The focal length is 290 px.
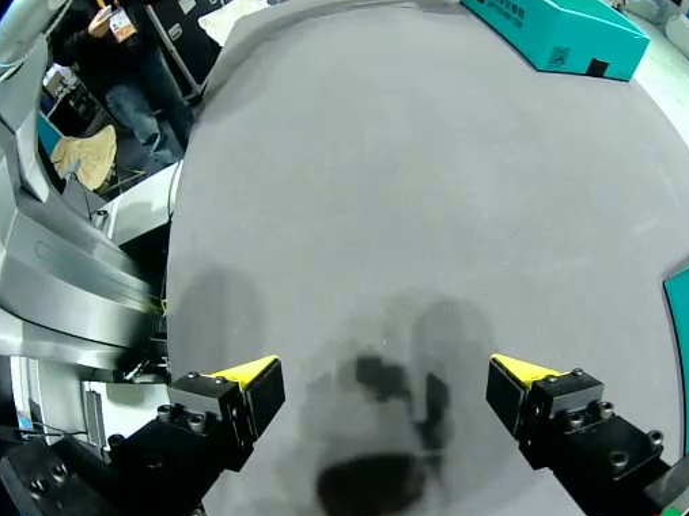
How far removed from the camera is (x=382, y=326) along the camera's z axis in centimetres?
25.5

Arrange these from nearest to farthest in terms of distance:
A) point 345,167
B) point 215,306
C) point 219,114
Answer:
point 215,306
point 345,167
point 219,114

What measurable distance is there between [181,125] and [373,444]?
4.478ft

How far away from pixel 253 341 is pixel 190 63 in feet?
6.234

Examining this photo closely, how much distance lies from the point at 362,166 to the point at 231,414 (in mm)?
296

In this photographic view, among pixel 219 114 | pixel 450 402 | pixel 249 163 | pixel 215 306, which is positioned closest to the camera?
pixel 450 402

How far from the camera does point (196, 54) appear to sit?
1.298 m

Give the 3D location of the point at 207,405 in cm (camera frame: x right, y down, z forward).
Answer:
(-4.1, 4.2, 6.9)

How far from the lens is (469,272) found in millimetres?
255

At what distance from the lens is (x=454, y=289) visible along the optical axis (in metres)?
0.252

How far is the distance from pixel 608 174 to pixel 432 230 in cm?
27.5

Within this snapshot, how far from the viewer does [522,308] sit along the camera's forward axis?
0.758 ft

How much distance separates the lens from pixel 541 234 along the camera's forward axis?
25.0cm

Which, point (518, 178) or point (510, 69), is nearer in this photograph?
point (518, 178)

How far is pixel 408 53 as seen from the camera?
0.398 metres

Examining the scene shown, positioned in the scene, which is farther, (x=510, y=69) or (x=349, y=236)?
(x=510, y=69)

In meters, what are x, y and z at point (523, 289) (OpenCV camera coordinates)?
(0.170, 0.031, 0.236)

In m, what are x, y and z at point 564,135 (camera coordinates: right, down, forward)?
(0.297, -0.175, 0.286)

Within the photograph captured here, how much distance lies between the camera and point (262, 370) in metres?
0.103

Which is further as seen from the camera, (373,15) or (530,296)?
(373,15)

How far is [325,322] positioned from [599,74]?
66.5 centimetres

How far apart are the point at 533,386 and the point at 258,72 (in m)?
0.599

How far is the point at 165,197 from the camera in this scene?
27.28 inches
